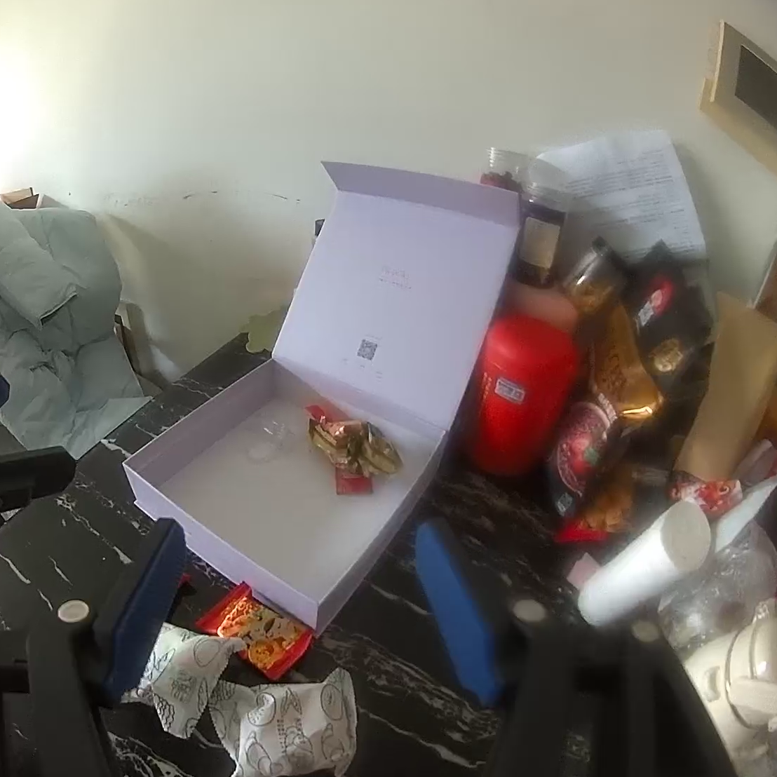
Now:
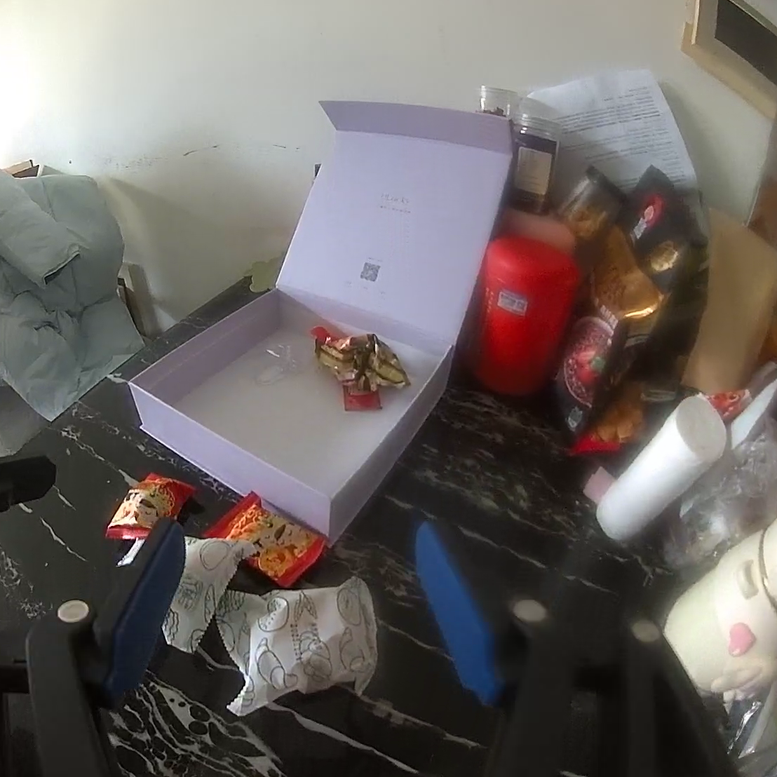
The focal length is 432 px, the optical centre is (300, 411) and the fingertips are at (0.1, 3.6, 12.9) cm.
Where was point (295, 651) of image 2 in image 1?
[281, 745]
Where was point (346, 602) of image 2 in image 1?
[329, 697]
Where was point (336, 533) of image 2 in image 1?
[323, 624]
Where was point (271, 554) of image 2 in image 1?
[260, 646]
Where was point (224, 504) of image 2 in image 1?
[217, 590]
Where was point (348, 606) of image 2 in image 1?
[331, 702]
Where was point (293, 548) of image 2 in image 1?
[281, 641]
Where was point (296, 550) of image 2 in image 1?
[284, 643]
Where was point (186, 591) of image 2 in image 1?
[181, 686]
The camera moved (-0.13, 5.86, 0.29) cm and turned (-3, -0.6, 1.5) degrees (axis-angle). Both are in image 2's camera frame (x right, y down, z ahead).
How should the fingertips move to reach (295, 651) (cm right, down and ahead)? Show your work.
Match in image 1: (281, 745)
Lens distortion: too large to triangulate
Estimated depth ≈ 21.0 cm
Right of the camera ≈ -0.2 cm
Down from the camera ≈ 13.1 cm
From the fingertips = (right, down, depth) - fingertips = (-0.2, 13.1, 21.0) - (0.1, 3.6, 12.9) = (-0.3, 9.5, 8.1) cm
If I closed now, would that point be between the fingertips? no
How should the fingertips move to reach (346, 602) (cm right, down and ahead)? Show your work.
Match in image 1: (329, 697)
Lens distortion: too large to triangulate
Estimated depth ≈ 24.4 cm
Right of the camera ≈ 2.8 cm
Down from the camera ≈ 11.6 cm
From the fingertips = (right, down, depth) - fingertips = (2.8, 11.6, 24.4) - (0.1, 3.6, 12.9) = (2.7, 8.0, 11.5) cm
If I closed now, would that point be between the fingertips? no
